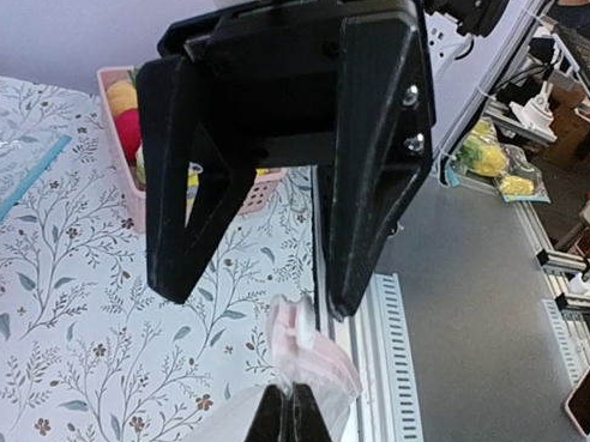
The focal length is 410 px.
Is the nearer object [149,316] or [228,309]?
[149,316]

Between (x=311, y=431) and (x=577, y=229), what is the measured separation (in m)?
1.556

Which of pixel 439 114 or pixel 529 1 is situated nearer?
pixel 529 1

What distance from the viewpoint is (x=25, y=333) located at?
0.364m

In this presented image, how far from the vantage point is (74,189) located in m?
0.507

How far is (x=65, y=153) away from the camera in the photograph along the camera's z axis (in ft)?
1.774

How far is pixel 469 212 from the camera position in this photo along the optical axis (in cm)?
77.3

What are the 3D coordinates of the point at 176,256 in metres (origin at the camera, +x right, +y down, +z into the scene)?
(-0.036, 0.011, 0.123)

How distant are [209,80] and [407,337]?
47.7 cm

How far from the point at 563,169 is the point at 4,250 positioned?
3925 millimetres

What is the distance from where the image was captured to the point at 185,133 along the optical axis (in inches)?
5.00

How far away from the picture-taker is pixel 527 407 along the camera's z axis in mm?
500

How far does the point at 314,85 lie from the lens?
0.140m

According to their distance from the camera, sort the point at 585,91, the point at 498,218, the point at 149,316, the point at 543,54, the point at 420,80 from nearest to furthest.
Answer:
the point at 420,80
the point at 149,316
the point at 585,91
the point at 543,54
the point at 498,218

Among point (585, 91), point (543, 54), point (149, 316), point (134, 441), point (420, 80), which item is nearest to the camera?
point (420, 80)

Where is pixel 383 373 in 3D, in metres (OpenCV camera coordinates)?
(0.110, 0.190, 0.479)

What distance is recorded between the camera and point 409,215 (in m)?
0.703

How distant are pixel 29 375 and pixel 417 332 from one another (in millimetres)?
483

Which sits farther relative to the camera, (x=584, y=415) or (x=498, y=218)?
(x=498, y=218)

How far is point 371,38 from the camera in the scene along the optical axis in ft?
0.339

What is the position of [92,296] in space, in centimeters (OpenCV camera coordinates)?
(-22.9, 8.9, 42.3)

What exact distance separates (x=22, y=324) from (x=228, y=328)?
23.7cm

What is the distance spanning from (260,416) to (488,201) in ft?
2.851
